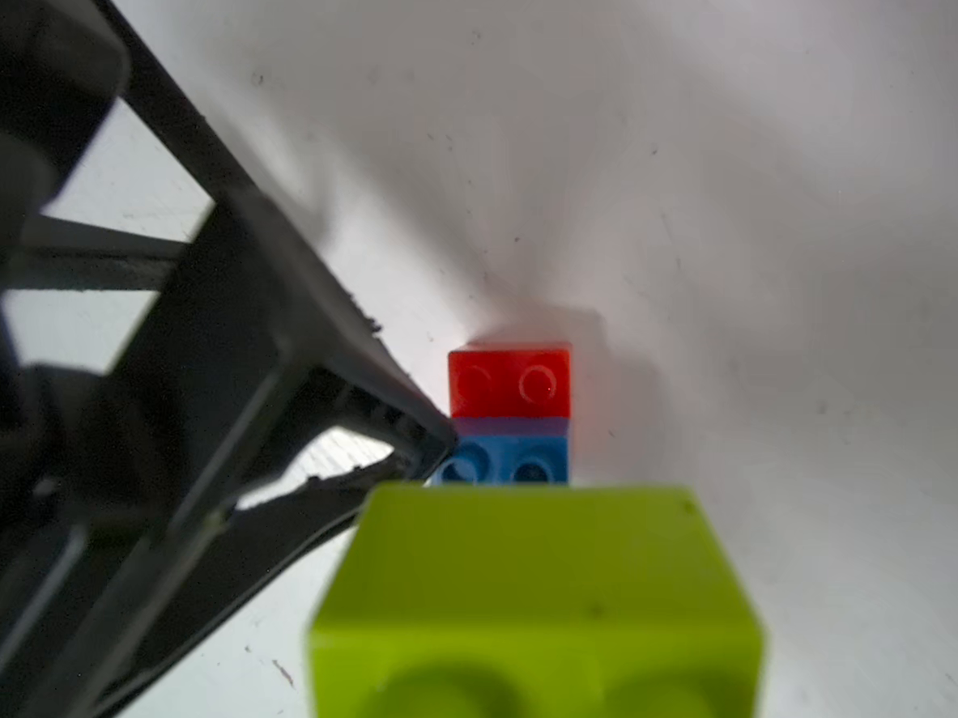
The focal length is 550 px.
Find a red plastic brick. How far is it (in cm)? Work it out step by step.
Location: (498, 380)
Edges: (449, 382), (569, 382)
Size in pixels = 569 − 449 = 120 px
Real size ≈ 3.0 cm
Depth = focal length × real size ÷ size in pixels = 550 × 3.0 ÷ 120 = 13.8 cm
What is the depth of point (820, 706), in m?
0.153
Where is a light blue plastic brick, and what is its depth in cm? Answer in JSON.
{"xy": [509, 452], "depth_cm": 12.3}
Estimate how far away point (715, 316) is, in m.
0.147
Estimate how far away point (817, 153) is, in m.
0.140
